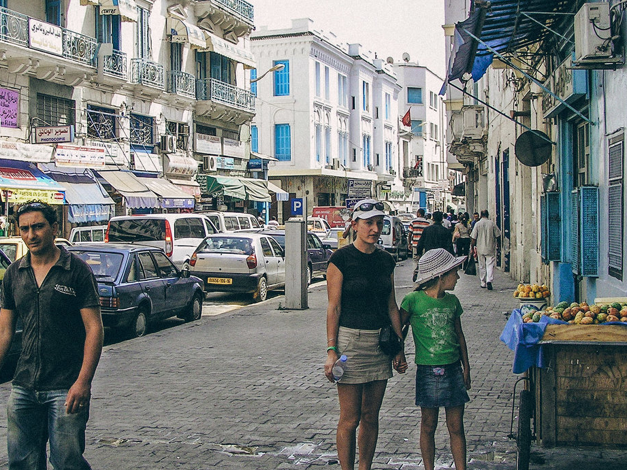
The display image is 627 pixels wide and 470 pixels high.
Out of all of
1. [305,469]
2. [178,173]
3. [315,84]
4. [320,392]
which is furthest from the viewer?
[315,84]

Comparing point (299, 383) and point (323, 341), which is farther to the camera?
point (323, 341)

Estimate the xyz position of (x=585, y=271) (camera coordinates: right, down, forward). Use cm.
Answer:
(362, 48, 1011)

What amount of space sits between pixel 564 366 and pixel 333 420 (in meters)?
2.49

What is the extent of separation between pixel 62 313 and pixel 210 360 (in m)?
5.94

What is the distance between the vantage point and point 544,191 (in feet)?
45.9

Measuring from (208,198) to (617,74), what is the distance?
26.0 meters

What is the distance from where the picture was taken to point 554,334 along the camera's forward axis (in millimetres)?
4851

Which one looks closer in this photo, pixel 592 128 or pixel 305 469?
pixel 305 469

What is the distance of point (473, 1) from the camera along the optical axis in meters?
10.3

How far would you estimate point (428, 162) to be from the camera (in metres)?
78.2

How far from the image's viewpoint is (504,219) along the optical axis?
23835 mm

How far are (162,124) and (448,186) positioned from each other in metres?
39.6

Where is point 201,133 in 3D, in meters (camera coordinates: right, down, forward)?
(-5.03, -4.57, 33.78)

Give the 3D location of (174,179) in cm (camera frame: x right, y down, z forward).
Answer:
(-559, -222, 3016)

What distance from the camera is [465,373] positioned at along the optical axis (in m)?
4.92

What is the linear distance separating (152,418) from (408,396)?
2.55m

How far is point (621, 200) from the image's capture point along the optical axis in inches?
346

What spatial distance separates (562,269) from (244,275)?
742 cm

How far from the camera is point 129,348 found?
10.7 metres

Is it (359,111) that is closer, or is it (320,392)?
(320,392)

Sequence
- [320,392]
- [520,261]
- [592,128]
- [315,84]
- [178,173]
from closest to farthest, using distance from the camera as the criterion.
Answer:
[320,392] → [592,128] → [520,261] → [178,173] → [315,84]

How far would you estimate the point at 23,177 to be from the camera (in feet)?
68.5
